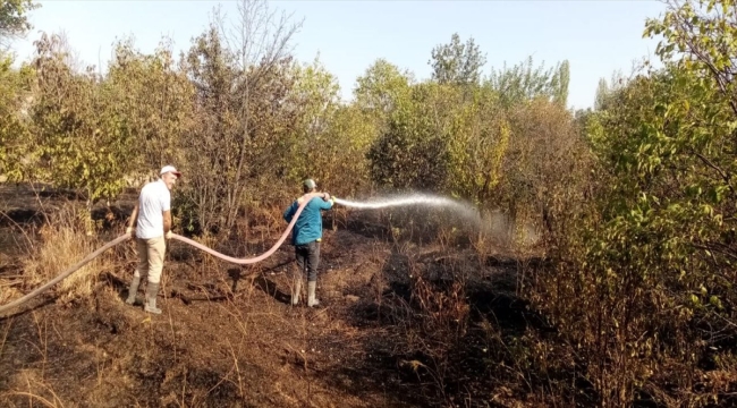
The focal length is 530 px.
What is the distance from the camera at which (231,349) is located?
5.30 meters

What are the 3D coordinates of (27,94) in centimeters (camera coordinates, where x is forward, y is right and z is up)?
(1005, -648, 208)

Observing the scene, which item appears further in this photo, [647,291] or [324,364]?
[324,364]

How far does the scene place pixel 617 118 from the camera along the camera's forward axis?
236 inches

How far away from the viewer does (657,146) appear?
286 cm

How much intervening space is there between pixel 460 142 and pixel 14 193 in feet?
41.2

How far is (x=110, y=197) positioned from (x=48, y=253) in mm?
3453

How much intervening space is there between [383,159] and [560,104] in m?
13.9

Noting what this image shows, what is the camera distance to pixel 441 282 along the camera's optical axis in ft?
26.6

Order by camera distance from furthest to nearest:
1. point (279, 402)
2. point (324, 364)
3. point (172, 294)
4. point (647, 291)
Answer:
1. point (172, 294)
2. point (324, 364)
3. point (279, 402)
4. point (647, 291)

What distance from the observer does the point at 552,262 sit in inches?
182

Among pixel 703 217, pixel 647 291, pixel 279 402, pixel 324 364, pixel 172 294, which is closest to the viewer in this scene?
pixel 703 217

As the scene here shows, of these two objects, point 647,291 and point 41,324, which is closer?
point 647,291

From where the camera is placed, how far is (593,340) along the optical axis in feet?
13.3

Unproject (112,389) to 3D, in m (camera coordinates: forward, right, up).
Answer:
(4.69, -2.27, -1.64)

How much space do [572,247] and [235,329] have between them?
12.9 feet

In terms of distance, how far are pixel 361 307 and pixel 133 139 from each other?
15.8ft

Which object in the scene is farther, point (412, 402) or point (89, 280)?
point (89, 280)

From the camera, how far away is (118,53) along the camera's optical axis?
404 inches

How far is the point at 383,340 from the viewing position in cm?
633

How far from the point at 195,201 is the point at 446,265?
4.58 meters

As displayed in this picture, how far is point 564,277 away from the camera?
4.39 meters

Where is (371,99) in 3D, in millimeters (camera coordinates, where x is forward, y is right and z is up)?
(32750, 176, 6499)
